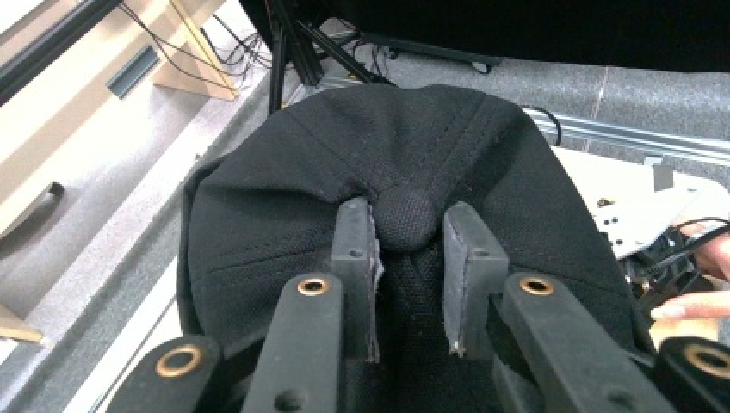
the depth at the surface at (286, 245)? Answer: ~0.120 metres
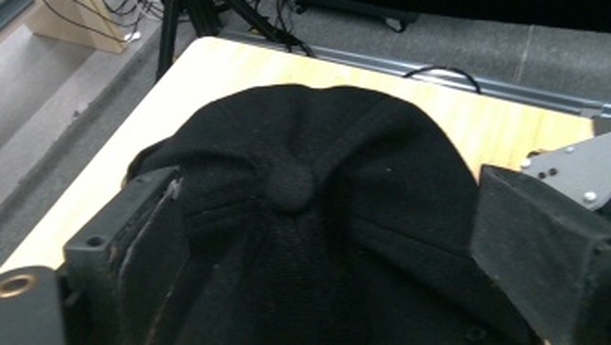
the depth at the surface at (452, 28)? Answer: ~1.413 metres
